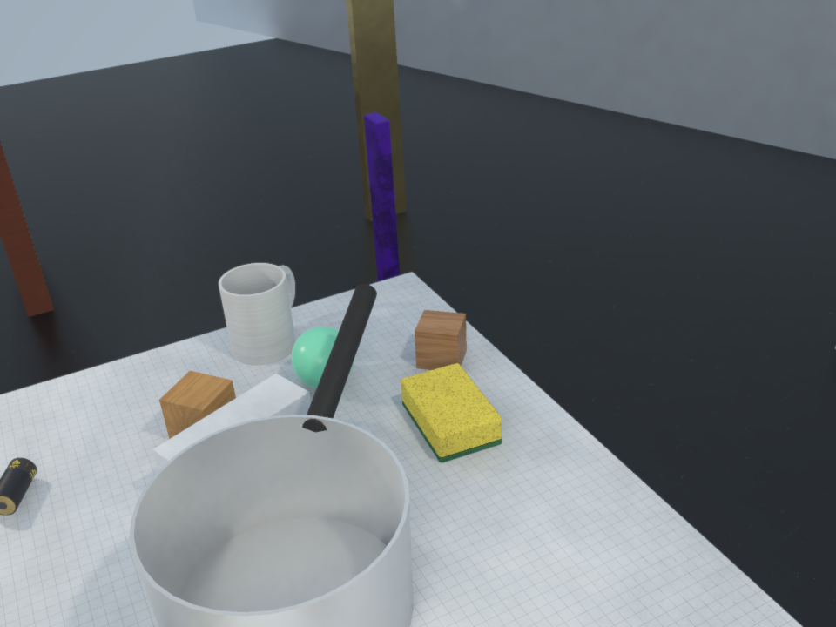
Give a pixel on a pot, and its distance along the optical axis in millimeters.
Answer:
(281,518), 763 millimeters

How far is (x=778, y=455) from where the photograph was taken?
1.908m

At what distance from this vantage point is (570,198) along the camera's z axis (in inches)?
121.08

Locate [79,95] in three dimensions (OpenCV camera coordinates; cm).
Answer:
(-172.1, -111.0, 440.2)

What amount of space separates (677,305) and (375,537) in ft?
6.182

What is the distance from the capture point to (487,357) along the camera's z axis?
0.965m

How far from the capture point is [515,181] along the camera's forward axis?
3227 millimetres

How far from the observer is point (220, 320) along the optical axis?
249.6 centimetres

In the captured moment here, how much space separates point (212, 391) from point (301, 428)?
174mm

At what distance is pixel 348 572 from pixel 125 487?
0.247m

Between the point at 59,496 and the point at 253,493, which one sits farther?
the point at 59,496

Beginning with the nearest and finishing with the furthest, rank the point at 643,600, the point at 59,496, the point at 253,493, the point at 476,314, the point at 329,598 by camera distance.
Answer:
the point at 329,598
the point at 643,600
the point at 253,493
the point at 59,496
the point at 476,314

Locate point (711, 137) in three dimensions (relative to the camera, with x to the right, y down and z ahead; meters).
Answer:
(1.190, -0.714, 3.505)

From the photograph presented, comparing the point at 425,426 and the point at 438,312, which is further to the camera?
the point at 438,312

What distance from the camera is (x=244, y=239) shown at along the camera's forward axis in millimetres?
2934

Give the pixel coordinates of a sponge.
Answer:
(451, 412)

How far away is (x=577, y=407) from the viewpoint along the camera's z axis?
6.836ft

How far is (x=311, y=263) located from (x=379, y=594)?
2224 mm

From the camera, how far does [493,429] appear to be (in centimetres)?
82.6
